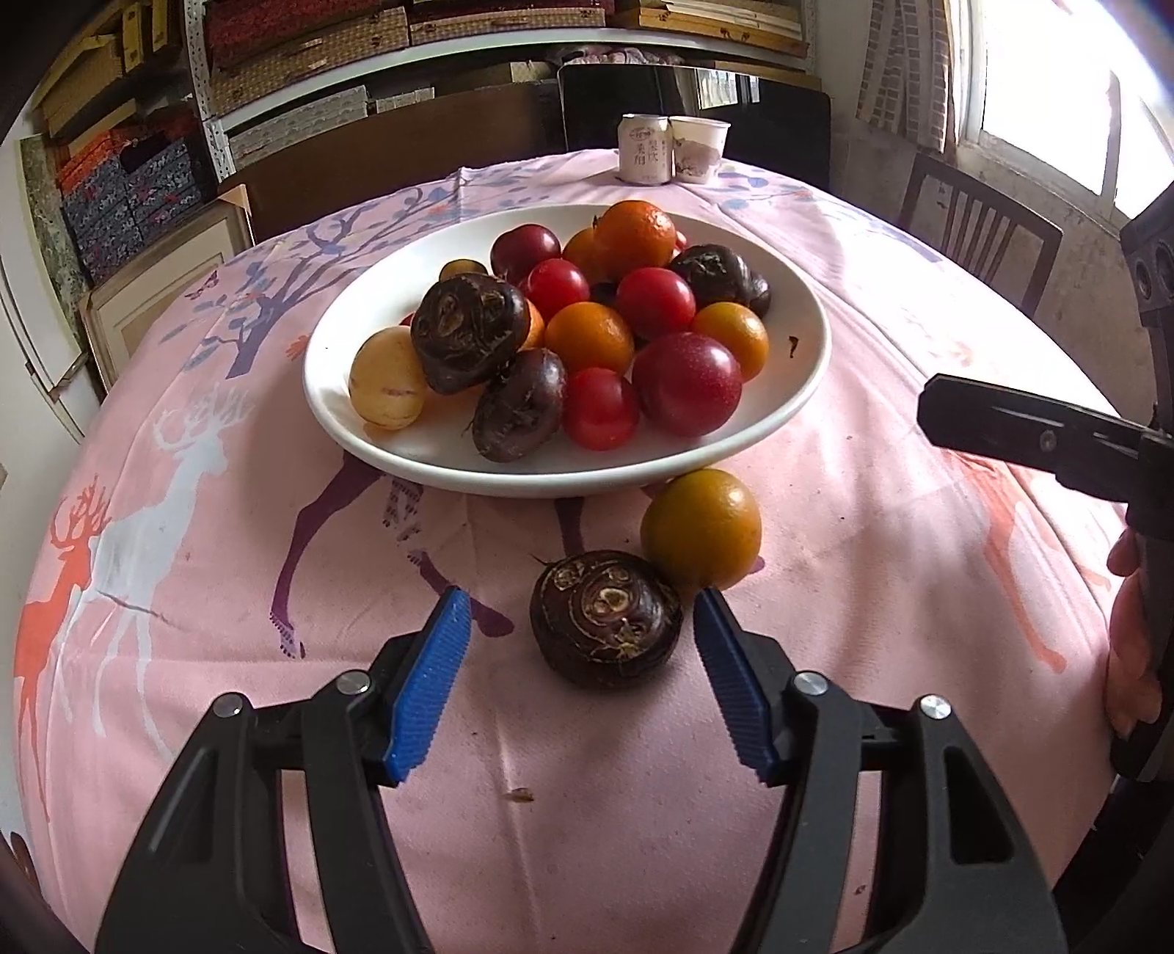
Planning a pinch grasp on the orange at (701,529): how wide is it (inches)?
Answer: ~1.4 inches.
So which is further, the pink deer-print tablecloth at (221,514) or the paper cup at (698,147)?
Answer: The paper cup.
Distance from camera: which is greater, the orange at (701,529) or the white bowl at (797,397)?
Answer: The white bowl.
